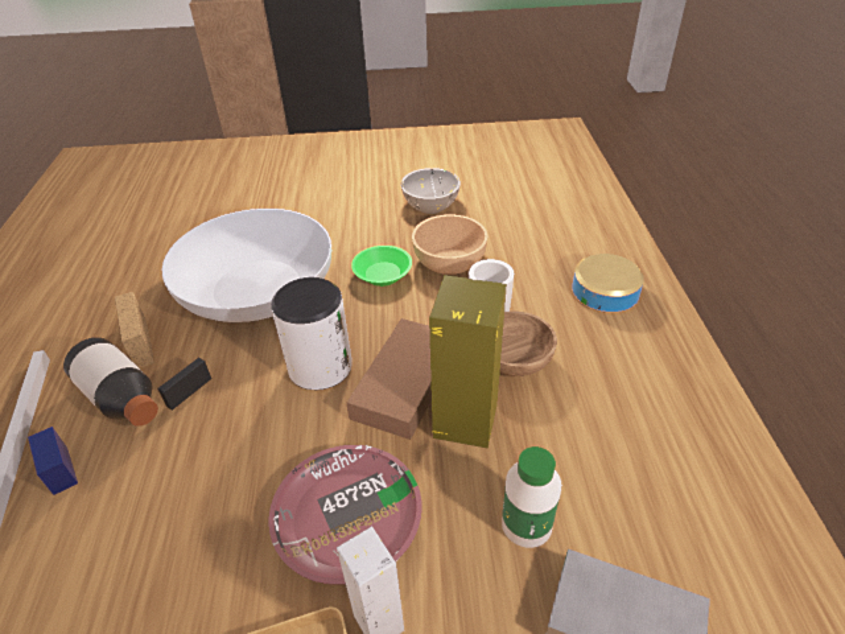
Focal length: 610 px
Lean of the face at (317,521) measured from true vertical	90 deg
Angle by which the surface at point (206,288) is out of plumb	65 deg
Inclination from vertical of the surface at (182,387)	1 deg
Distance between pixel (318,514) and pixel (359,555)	16.0 cm
